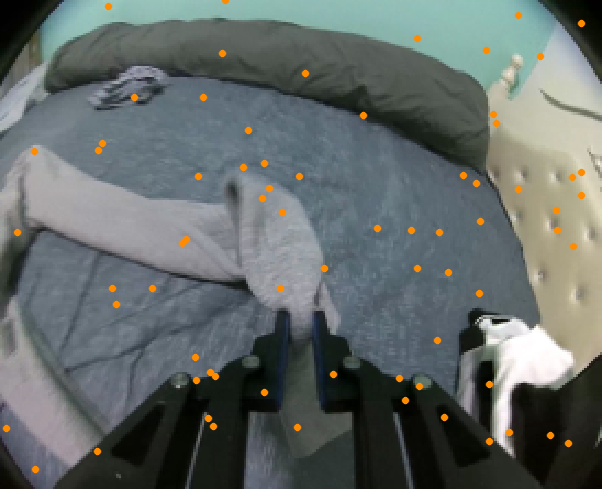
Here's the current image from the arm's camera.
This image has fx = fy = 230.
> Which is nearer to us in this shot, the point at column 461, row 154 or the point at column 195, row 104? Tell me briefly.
the point at column 195, row 104
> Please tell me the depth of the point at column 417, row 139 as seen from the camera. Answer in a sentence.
I'd say 54 cm.
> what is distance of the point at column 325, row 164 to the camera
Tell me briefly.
38 cm, roughly.
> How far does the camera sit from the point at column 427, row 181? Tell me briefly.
Depth: 45 cm.
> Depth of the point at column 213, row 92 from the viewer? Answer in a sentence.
It's about 44 cm away.
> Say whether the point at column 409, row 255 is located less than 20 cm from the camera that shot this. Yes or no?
No
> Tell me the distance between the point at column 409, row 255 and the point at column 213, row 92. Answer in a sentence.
My estimate is 57 cm.
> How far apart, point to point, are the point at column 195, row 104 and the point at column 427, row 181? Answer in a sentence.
My estimate is 56 cm.
